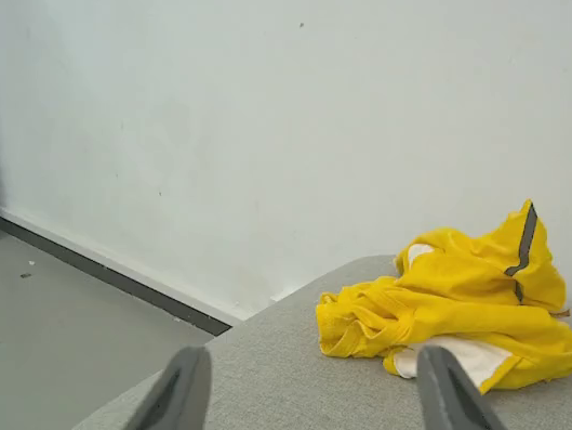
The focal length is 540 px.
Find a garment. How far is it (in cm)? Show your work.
Location: (471, 301)
Edge pixels: (328, 355), (564, 282)
Span in the image = √((564 - 328)² + (355 - 282)²) = 247 px
Physical span ≈ 17.1 cm
Distance from the camera = focal length × physical span / span in the image = 540 × 17.1 / 247 = 37.4 cm
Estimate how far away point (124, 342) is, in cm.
109.0
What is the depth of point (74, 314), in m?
1.161
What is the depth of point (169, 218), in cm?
105.6
